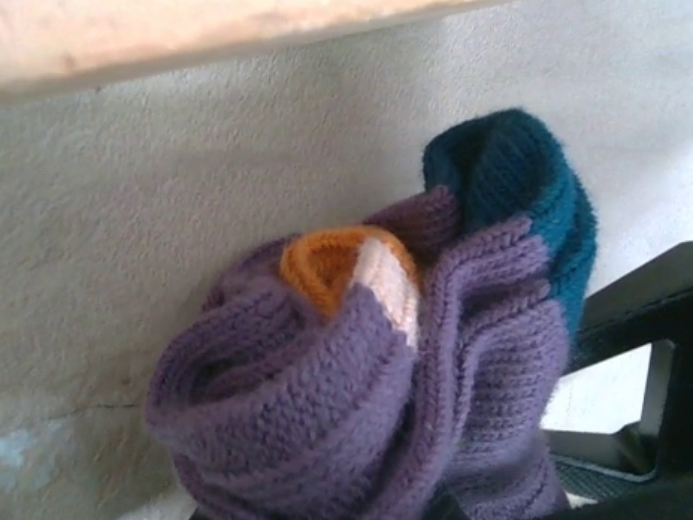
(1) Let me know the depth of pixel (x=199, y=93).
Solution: 3.6 inches
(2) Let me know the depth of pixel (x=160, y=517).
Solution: 3.8 inches
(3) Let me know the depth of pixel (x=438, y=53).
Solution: 5.0 inches
